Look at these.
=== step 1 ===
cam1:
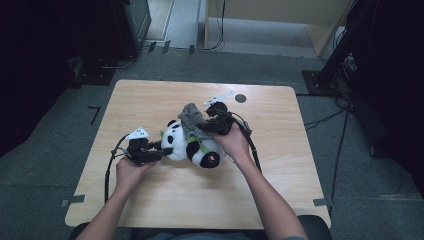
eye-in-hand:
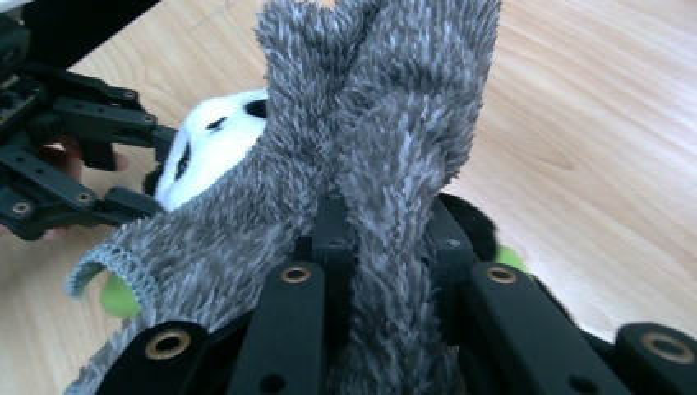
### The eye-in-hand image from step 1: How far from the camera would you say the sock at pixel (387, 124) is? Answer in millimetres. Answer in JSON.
{"value_mm": 87}

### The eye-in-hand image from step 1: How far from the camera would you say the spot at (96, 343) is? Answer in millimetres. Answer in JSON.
{"value_mm": 235}

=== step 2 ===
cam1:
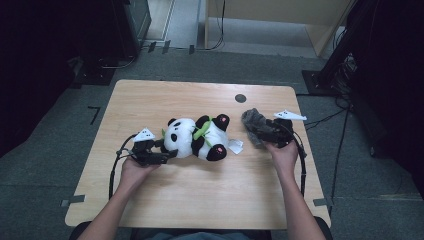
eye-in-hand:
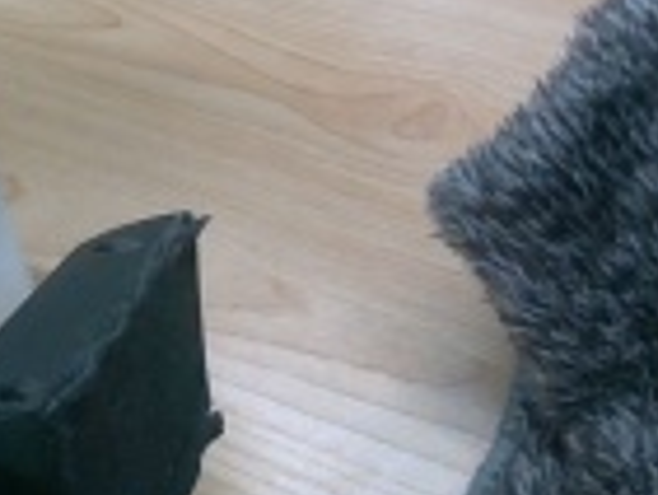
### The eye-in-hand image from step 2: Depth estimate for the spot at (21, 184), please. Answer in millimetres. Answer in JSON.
{"value_mm": 272}

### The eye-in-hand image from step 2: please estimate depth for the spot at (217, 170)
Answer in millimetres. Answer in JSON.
{"value_mm": 259}

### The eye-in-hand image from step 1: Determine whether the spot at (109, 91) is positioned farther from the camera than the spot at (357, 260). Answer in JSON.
{"value": true}

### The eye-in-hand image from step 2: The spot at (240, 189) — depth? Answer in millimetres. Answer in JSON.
{"value_mm": 253}

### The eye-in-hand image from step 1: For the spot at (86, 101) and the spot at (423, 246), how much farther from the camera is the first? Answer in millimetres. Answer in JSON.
{"value_mm": 127}

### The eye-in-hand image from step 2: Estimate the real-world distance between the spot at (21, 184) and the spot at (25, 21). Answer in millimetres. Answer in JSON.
{"value_mm": 69}

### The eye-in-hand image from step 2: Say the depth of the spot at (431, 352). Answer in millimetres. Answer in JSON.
{"value_mm": 212}

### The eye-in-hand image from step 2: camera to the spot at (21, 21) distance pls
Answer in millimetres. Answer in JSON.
{"value_mm": 317}

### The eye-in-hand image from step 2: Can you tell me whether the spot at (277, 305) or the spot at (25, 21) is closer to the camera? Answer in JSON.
{"value": "spot at (277, 305)"}

